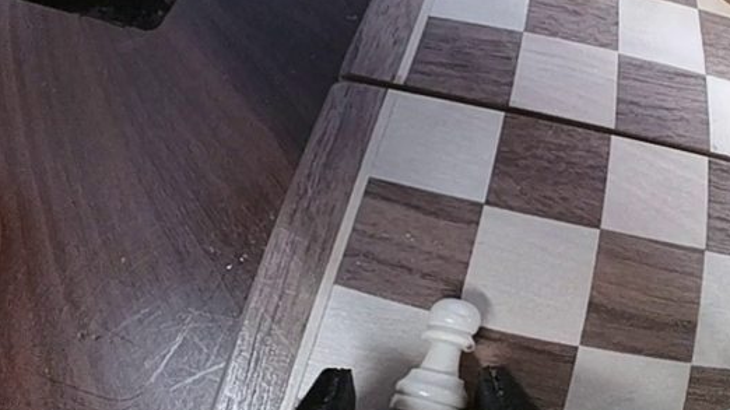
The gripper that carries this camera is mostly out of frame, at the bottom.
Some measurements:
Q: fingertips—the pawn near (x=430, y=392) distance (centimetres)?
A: Approximately 0.6 centimetres
